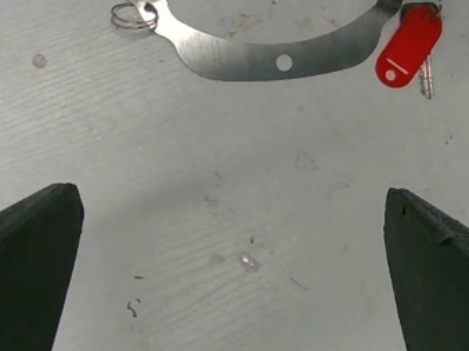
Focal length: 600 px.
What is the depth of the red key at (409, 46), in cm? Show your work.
Real size ≈ 5.0 cm
Edges: (389, 86), (431, 5)
Apparent size = √((431 - 389)² + (86 - 5)²) = 91 px
Distance from the camera = focal length × real size / apparent size = 600 × 5.0 / 91 = 33.0 cm
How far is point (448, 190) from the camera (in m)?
0.330
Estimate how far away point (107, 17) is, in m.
0.297
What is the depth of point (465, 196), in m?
0.332
